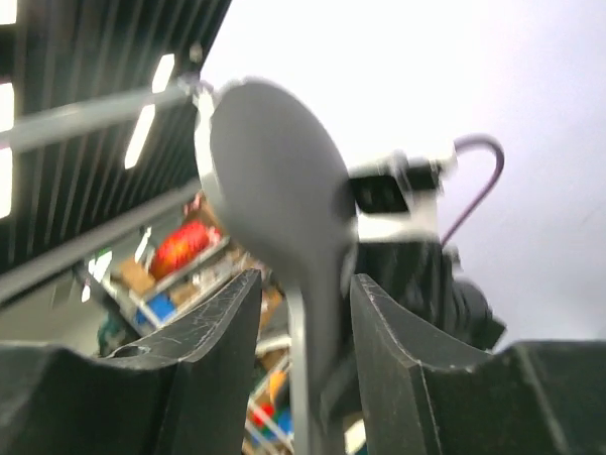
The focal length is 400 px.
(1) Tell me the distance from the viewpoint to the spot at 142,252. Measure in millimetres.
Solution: 3624 millimetres
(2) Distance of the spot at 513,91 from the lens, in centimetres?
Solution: 58.1 centimetres
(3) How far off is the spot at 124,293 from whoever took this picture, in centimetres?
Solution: 327.5 centimetres
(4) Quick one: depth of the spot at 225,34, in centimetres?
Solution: 83.2 centimetres
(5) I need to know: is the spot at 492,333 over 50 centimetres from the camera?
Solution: no
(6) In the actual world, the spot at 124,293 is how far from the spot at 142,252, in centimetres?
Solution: 46.8 centimetres
